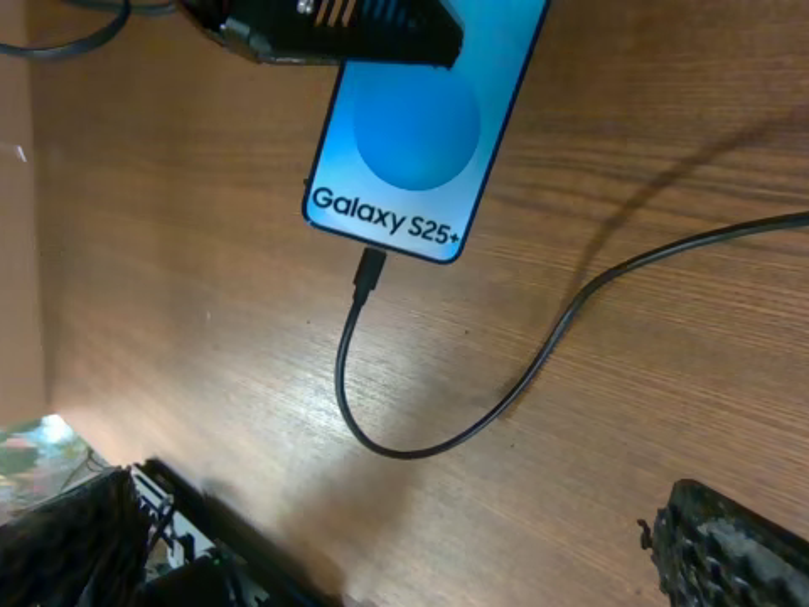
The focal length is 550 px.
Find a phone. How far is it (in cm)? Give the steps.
Pixel: (417, 120)
Endpoints: (337, 80), (501, 138)
Size in pixels = sqrt((501 - 337)**2 + (138 - 80)**2) = 174 px
Actual size ~ 7.2 cm
Depth = focal length * actual size / size in pixels = 550 * 7.2 / 174 = 22.8 cm
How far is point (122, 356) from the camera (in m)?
0.628
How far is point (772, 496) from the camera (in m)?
0.225
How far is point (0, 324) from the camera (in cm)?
76.4
